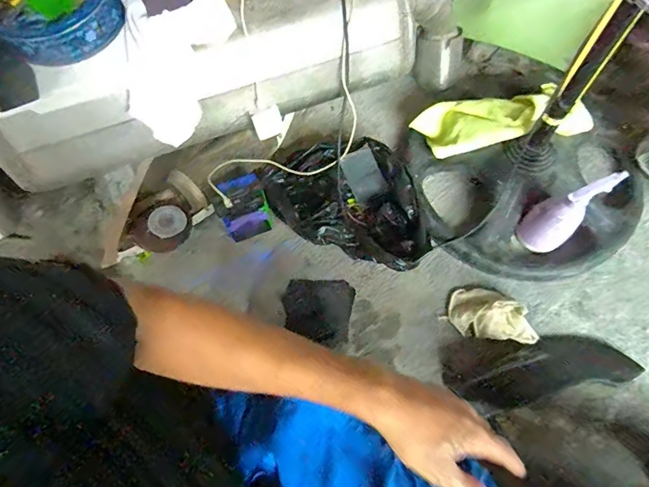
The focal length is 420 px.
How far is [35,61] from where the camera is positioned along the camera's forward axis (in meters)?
0.578

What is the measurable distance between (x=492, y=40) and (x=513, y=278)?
0.537 meters

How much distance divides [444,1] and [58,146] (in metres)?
0.745

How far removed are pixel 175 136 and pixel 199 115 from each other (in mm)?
56

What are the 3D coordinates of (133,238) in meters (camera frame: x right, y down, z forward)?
(-0.366, -0.010, 0.793)

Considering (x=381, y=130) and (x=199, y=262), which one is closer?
(x=199, y=262)

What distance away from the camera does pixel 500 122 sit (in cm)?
82.4

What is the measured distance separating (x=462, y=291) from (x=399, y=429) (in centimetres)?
49.9

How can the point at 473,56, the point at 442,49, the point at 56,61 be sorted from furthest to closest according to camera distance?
1. the point at 473,56
2. the point at 442,49
3. the point at 56,61

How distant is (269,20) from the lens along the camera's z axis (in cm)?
66.9

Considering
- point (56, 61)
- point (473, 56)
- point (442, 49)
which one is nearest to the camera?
point (56, 61)

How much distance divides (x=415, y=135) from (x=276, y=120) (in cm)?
32.9

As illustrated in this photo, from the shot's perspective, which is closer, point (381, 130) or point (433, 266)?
point (433, 266)

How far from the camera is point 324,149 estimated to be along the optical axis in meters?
0.886

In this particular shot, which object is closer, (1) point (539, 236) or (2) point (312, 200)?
(1) point (539, 236)

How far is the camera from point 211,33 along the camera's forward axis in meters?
0.638

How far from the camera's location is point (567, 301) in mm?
802

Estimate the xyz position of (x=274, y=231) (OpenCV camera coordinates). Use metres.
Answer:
(-0.104, -0.025, 0.867)

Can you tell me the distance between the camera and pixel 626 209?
809 millimetres

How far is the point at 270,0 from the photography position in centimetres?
66.9

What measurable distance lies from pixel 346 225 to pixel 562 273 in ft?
1.393

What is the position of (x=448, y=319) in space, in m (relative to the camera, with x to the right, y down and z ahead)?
(0.231, 0.141, 0.791)

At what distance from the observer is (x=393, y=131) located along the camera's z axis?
3.228ft
